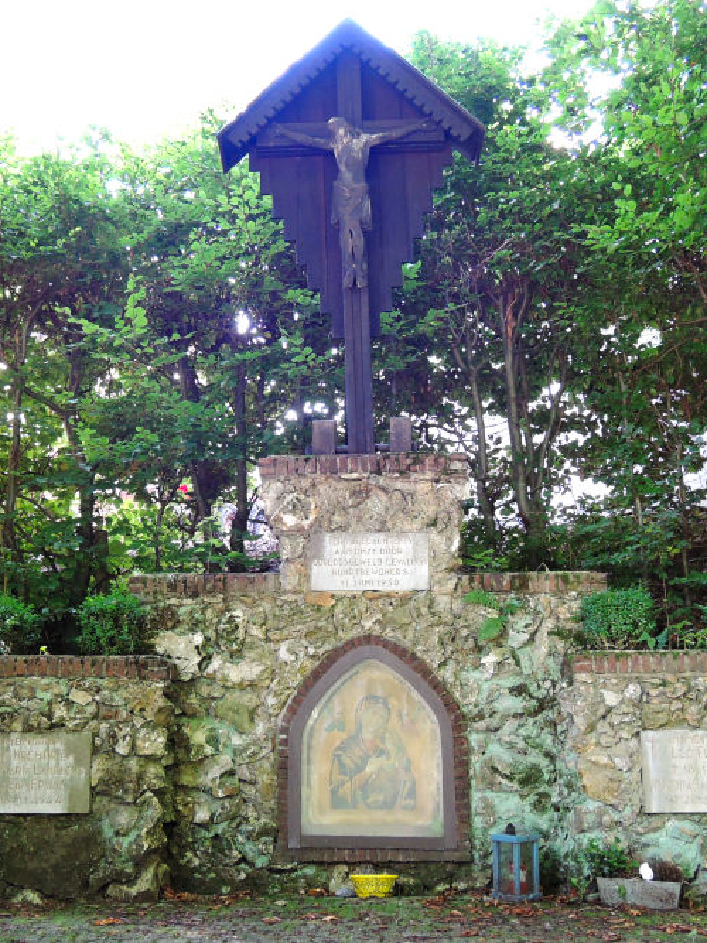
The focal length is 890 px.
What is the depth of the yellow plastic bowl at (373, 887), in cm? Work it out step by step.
Edge pixels: (349, 879), (398, 878)
True size ~ 34.3 cm
Apparent size = sqrt((398 - 349)**2 + (879 - 878)**2) = 49 px
Depth = focal length * true size / apparent size = 890 * 34.3 / 49 = 623.0 cm
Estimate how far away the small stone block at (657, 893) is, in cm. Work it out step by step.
Edge pixels: (627, 893), (680, 897)
True size ~ 34.4 cm
Apparent size = sqrt((680 - 627)**2 + (897 - 893)**2) = 53 px
Depth = focal length * true size / apparent size = 890 * 34.4 / 53 = 577.7 cm
